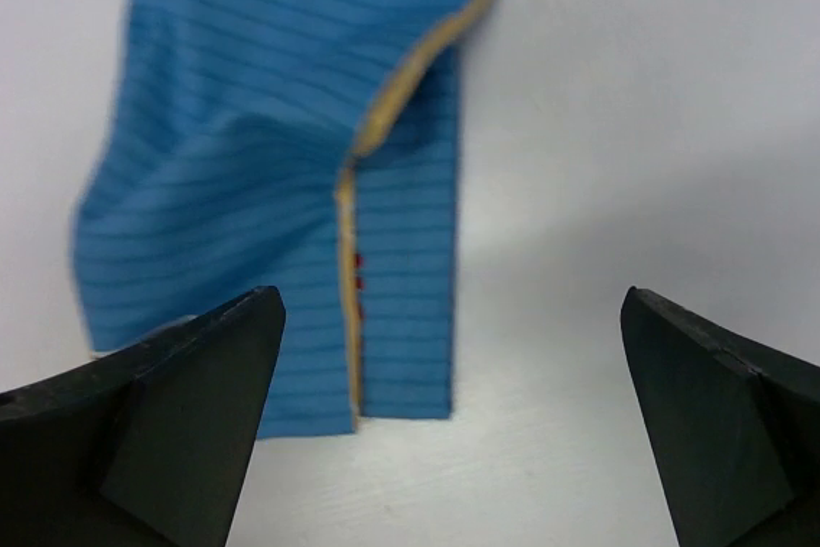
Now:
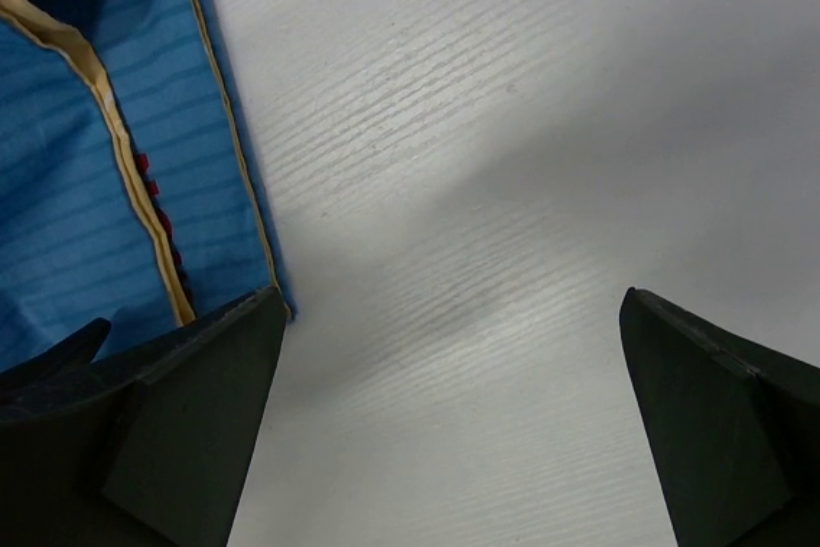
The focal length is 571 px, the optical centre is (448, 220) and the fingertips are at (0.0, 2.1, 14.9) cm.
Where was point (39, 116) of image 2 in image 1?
[297, 210]
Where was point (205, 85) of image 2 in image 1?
[444, 220]
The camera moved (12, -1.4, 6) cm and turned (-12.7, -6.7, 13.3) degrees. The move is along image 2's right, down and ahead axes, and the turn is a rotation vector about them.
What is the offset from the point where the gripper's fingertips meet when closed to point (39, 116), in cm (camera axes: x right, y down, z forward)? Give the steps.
Same point in image 1: (297, 210)
Lens distortion: small
Corrected for the turn = (297, 210) rotated by (12.7, 6.7, -13.3) degrees = (351, 111)
Parallax in x = 351 - 39 = 312 px
Pixels from centre = 351 - 448 = -97 px
Depth = (focal length × move right - pixels from centre × move ahead) / parallax = (571 × 12 - (-97) × 6) / 312 = (6852 - (-582)) / 312 = 7434 / 312 = 23.8 cm
Right of the camera ≈ -17.3 cm
Down from the camera ≈ -4.4 cm
Offset = (right, down, depth) - fingertips = (-17.3, -4.4, 23.8) - (0.0, 2.1, 14.9) = (-17.3, -6.5, 8.9) cm
Between the fingers? no
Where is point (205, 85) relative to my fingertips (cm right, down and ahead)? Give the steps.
Same point in image 1: (444, 220)
Lens distortion: small
Corrected for the turn = (444, 220) rotated by (12.7, 6.7, -13.3) degrees = (497, 85)
Parallax in x = 497 - 205 = 292 px
Pixels from centre = 497 - 448 = 49 px
Depth = (focal length × move right - pixels from centre × move ahead) / parallax = (571 × 12 - 49 × 6) / 292 = (6852 - 294) / 292 = 6558 / 292 = 22.5 cm
Right of the camera = (x - centre x) × depth / focal length = (205 - 448) × 22.5 / 571 = -9.6 cm
Down from the camera = (y - centre y) × depth / focal length = (85 - 220) × 22.5 / 571 = -5.3 cm
Offset = (right, down, depth) - fingertips = (-9.6, -5.3, 22.5) - (0.0, 2.1, 14.9) = (-9.6, -7.4, 7.6) cm
Between the fingers? no
